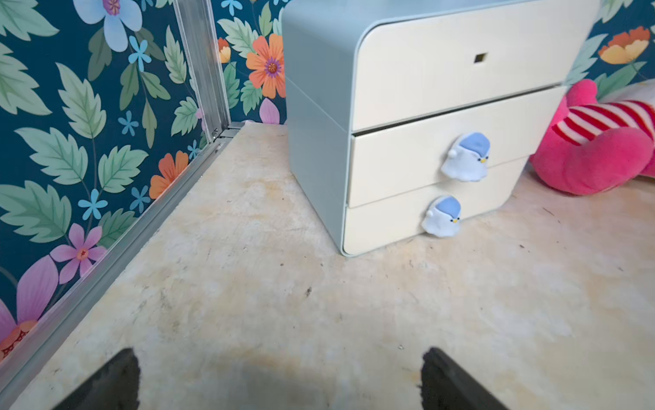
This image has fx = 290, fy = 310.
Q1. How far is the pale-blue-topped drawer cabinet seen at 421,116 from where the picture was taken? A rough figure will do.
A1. 19 centimetres

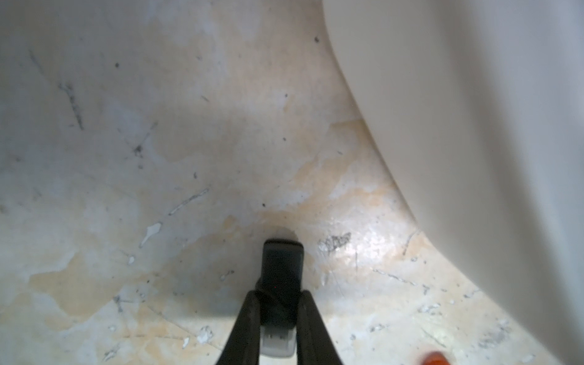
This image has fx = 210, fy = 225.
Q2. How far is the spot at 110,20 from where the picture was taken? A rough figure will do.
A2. 7 centimetres

